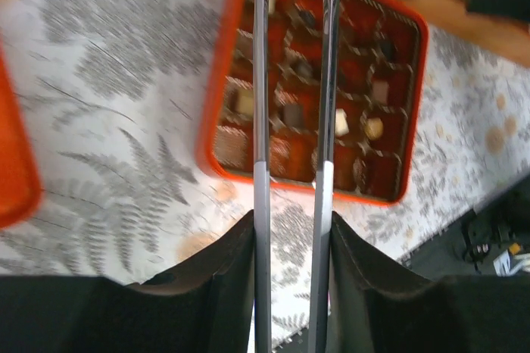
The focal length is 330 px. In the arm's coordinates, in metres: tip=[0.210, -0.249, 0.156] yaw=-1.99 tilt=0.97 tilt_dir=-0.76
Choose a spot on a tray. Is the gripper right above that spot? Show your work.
Tray: pixel (382, 29)
Spot straight below the gripper: (218, 198)
Error right in the image ≈ 0.145 m
Error up in the image ≈ 0.163 m
Image right, in the arm's axes = (cos(yaw), sin(yaw)) = (cos(-1.99), sin(-1.99)) = (-0.407, -0.913)
Image up, in the arm's axes = (-sin(yaw), cos(yaw)) = (0.913, -0.407)
Move = error right × image right + error up × image up = 0.145 × (-0.407, -0.913) + 0.163 × (0.913, -0.407) = (0.090, -0.199) m
Goal = tip + move = (0.210, -0.249) + (0.090, -0.199) = (0.300, -0.448) m
Length of the move = √(0.090² + (-0.199)²) = 0.218 m
Lined up (within 0.02 m)? 0.218 ≥ 0.02, so no
